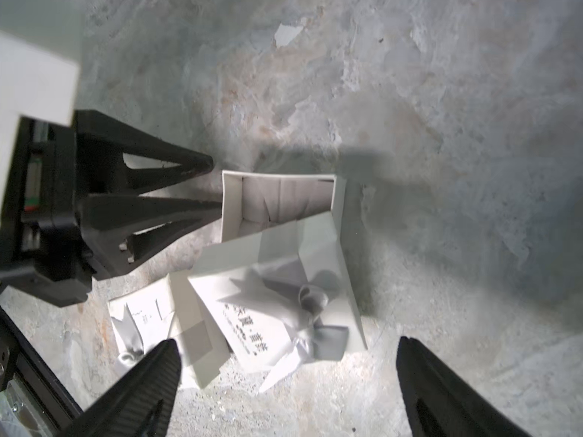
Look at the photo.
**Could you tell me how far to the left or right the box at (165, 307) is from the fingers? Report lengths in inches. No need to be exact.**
Left by 3in

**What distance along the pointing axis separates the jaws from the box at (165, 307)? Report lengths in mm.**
62mm

